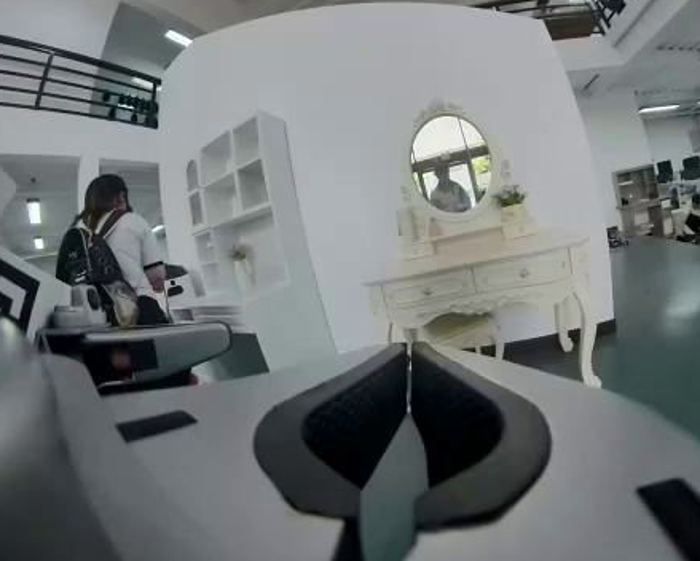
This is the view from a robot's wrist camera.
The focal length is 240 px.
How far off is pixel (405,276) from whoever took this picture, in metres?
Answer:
approximately 1.003 metres
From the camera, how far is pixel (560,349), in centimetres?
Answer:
approximately 117.1 centimetres
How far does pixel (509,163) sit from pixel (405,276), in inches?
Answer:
approximately 32.8 inches
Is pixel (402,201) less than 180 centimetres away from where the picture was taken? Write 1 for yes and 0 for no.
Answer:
1
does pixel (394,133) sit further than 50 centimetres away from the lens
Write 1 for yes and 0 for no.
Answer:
1
